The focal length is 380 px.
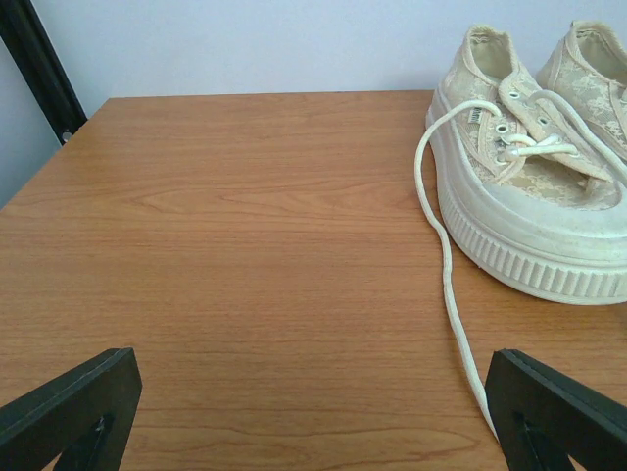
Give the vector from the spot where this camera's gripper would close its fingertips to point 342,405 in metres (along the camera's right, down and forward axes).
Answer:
(0.015, 0.045, 0.085)

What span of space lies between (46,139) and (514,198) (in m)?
0.480

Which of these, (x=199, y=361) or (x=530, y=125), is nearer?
(x=199, y=361)

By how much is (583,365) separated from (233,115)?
1.199 feet

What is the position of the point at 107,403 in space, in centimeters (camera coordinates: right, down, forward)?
(-4.3, 3.5, 8.0)

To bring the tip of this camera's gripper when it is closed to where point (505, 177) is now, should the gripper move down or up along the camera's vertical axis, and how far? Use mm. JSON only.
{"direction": "up", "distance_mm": 70}

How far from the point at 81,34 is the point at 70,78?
58 millimetres

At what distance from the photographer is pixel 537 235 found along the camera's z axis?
197mm

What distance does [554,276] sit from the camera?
0.198 m

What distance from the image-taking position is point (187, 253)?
0.257 m

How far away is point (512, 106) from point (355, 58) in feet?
0.687

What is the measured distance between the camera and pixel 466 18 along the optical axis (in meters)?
0.386

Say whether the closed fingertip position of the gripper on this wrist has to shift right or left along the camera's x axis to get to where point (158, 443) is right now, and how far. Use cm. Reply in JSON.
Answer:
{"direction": "left", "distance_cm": 6.9}

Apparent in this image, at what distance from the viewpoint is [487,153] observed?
0.245m

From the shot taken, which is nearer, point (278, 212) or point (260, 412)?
point (260, 412)

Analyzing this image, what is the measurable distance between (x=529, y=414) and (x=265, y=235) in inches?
8.29

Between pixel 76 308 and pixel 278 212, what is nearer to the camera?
pixel 76 308

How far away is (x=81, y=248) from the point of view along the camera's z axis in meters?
0.265

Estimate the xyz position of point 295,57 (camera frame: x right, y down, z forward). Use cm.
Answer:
(-1.6, -19.8, 41.9)

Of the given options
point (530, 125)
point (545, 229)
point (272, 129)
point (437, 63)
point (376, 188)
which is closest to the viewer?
point (545, 229)

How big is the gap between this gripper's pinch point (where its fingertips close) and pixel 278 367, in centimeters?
10.6

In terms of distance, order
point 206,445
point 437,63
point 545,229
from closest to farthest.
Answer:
point 206,445
point 545,229
point 437,63

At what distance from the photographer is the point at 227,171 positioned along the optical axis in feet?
1.082

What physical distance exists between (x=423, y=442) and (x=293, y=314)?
9.1 centimetres

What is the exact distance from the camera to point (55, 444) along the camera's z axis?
65 millimetres

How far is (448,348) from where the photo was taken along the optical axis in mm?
200

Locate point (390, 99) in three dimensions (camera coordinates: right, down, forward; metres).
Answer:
(0.090, -0.153, 0.425)
